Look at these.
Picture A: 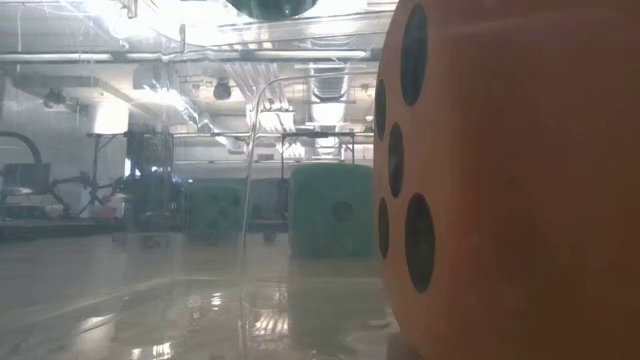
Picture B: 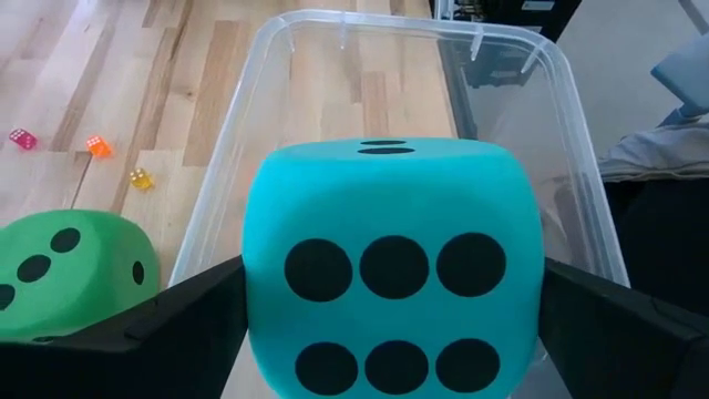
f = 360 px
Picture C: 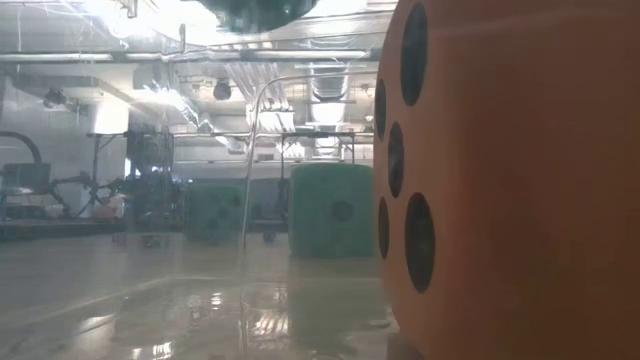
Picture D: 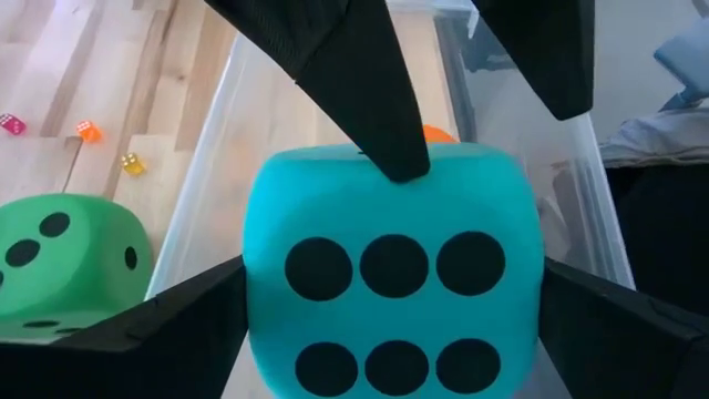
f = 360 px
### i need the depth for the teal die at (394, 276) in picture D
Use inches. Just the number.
3.6

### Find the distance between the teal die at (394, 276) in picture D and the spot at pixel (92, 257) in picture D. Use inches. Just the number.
8.2

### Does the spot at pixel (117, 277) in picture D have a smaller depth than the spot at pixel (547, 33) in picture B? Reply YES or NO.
YES

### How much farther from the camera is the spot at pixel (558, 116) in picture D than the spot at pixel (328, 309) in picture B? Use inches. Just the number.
1.4

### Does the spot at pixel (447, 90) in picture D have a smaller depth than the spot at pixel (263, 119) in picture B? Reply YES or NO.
NO

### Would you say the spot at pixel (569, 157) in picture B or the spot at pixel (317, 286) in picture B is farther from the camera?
spot at pixel (569, 157) in picture B

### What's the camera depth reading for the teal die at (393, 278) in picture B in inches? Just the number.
3.4

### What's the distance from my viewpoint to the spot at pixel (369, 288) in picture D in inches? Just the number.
3.6

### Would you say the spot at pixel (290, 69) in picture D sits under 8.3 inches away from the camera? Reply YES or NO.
YES

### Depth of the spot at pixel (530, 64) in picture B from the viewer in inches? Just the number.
8.9

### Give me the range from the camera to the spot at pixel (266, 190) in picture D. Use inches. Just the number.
3.6

